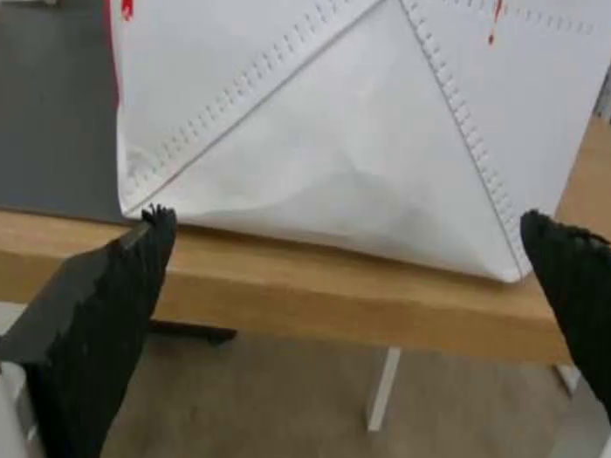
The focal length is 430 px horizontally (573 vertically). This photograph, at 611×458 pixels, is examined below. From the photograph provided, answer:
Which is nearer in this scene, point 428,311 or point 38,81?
point 428,311

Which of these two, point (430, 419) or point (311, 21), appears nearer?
point (311, 21)

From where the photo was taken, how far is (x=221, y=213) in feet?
0.624

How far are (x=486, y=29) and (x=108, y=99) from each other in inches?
10.02

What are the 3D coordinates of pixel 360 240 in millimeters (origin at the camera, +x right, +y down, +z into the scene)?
(26, 4, 194)

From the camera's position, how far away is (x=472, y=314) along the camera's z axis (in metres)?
0.203

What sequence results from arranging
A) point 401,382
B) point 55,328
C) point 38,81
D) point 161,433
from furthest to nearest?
1. point 401,382
2. point 161,433
3. point 38,81
4. point 55,328

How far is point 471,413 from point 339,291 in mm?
1213

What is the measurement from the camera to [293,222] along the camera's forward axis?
19.0cm

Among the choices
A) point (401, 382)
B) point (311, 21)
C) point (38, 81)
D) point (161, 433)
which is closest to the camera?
point (311, 21)

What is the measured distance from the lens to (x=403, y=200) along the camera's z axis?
0.606 ft

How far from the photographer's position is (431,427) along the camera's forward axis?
1187 mm

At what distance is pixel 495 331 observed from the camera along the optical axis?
8.13 inches

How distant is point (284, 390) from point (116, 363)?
1155 millimetres

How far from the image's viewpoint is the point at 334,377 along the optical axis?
1.260 metres

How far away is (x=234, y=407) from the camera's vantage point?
44.99 inches

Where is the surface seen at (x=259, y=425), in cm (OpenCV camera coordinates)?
(-11.8, 38.6, 111.8)

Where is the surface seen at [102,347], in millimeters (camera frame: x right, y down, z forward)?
(-42, 19, 90)

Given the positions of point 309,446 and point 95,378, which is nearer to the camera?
point 95,378

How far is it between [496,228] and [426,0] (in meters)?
0.085

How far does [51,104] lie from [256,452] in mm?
920

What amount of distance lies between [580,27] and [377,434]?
1.099 meters

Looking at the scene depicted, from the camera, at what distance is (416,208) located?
186 mm
